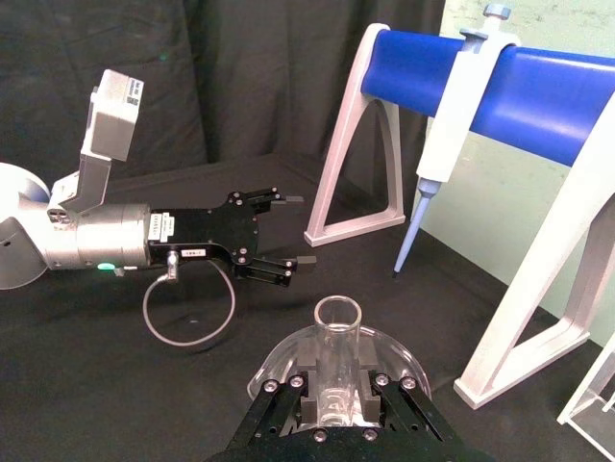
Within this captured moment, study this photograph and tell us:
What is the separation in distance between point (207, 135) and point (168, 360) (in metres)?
0.50

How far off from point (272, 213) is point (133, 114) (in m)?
0.38

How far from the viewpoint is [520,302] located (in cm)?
28.3

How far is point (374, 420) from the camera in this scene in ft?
0.45

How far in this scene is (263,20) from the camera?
0.67 meters

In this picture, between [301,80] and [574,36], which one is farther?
[301,80]

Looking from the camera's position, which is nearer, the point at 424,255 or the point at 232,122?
the point at 424,255

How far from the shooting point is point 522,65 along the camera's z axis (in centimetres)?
28.3

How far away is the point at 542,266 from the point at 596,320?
53.1cm

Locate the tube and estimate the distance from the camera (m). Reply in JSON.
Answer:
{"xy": [336, 351], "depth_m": 0.140}

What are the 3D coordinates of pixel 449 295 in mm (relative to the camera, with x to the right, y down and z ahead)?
(170, 76, 449)

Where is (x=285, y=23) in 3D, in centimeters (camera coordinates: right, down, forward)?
(-3.8, -38.1, 68.8)

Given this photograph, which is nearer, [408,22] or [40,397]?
[40,397]

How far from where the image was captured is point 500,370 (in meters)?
0.34

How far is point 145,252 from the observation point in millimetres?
323

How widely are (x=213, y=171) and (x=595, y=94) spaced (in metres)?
0.62

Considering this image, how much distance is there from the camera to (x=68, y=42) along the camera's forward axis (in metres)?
0.57

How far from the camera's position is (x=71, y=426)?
0.994ft
